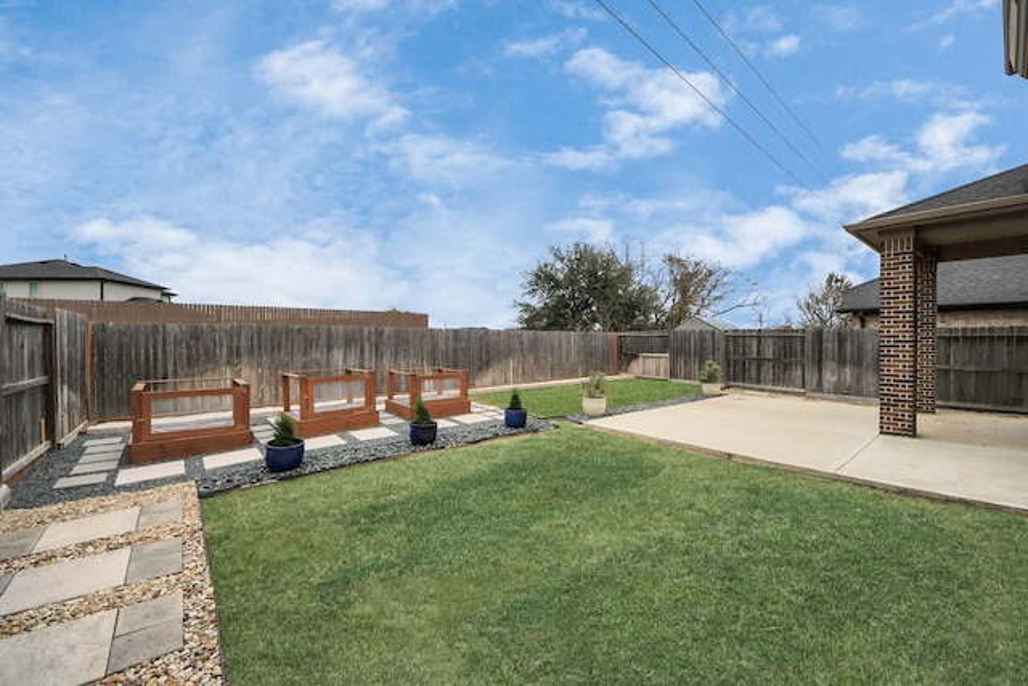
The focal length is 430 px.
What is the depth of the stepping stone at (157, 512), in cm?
356.2
